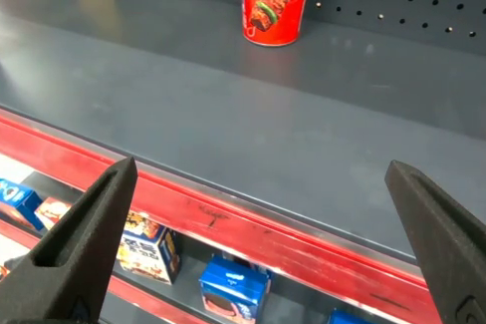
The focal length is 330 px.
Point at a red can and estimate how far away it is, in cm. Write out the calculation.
Pixel: (272, 16)
Edge pixels: (243, 22), (300, 22)
Apparent size = 300 - 243 = 57 px
Actual size ≈ 6.5 cm
Depth = focal length · actual size / apparent size = 330 · 6.5 / 57 = 37.6 cm
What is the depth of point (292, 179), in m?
0.26
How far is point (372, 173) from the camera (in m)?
0.27
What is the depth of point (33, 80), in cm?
32.8
